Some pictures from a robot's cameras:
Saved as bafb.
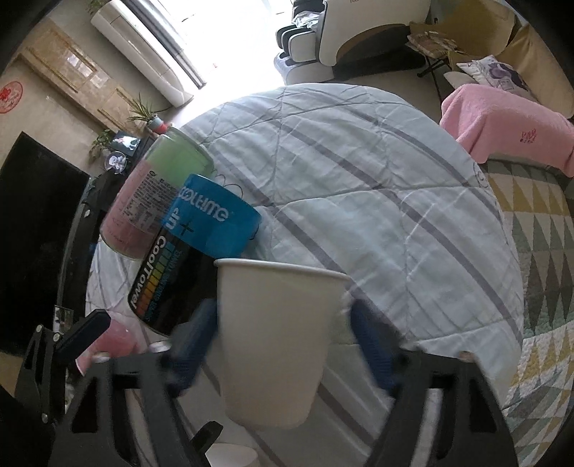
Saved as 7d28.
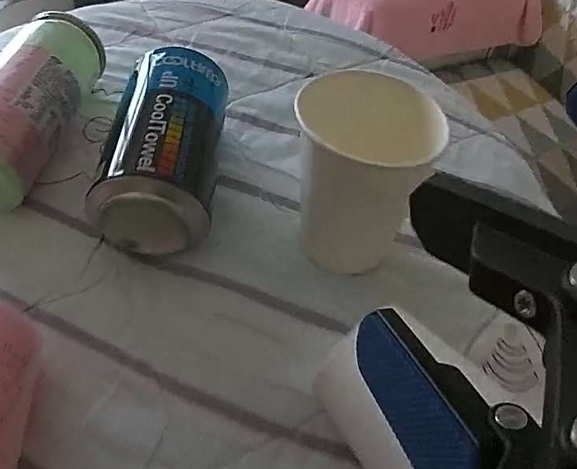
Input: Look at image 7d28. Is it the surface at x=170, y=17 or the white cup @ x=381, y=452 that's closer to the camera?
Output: It looks like the white cup @ x=381, y=452 is nearer.
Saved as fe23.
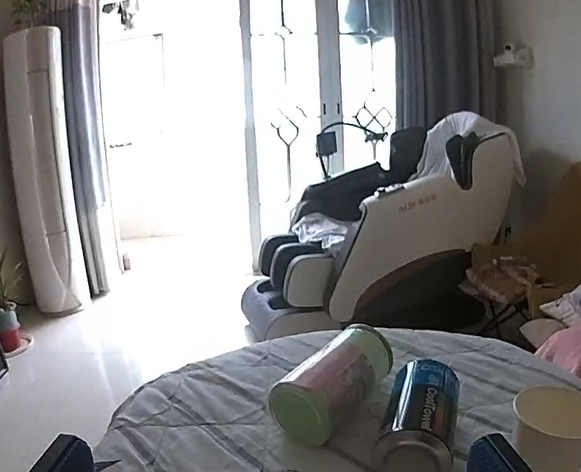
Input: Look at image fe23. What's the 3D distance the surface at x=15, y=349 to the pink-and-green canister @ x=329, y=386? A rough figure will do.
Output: It comes to 218 cm.
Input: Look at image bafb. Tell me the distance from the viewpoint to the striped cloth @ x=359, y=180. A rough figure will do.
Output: 16 cm, roughly.
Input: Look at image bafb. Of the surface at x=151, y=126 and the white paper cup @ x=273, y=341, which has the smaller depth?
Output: The white paper cup @ x=273, y=341, it seems.
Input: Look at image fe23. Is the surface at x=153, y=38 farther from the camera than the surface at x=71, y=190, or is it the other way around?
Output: The surface at x=153, y=38 is the farther one.
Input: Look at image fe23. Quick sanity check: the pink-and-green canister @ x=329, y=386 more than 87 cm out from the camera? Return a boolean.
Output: false
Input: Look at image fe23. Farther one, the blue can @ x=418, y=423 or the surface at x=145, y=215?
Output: The farther one is the surface at x=145, y=215.
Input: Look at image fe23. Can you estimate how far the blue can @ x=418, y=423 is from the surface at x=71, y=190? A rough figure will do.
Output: Best guess: 262 cm.
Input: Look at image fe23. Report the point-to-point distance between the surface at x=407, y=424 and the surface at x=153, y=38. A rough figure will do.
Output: 321 cm or so.
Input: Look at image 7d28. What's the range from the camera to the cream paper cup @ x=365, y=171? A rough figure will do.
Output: Estimated at 20 cm.
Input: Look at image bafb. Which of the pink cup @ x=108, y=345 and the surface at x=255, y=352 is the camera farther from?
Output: the pink cup @ x=108, y=345
